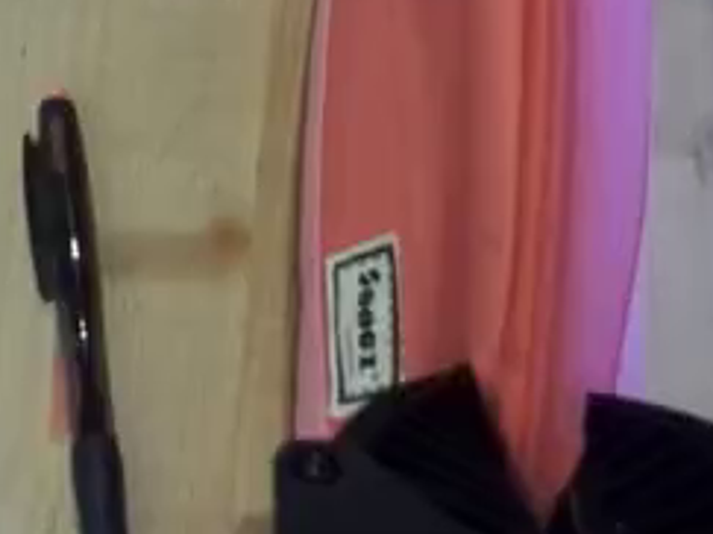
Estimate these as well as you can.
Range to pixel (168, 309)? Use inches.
Around 10.7 inches.
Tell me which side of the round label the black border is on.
The label is rectangular, not round, and its dark border runs around its edges.
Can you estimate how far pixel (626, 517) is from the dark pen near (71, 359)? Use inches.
I'd say 5.8 inches.
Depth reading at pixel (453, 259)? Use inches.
Pixel (453, 259) sits about 7.6 inches away.
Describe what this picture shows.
A black gripper is positioned at a coral-pink item with a small white label, next to a dark pen on a light wooden surface.
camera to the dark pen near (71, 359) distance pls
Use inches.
Depth: 10.1 inches.
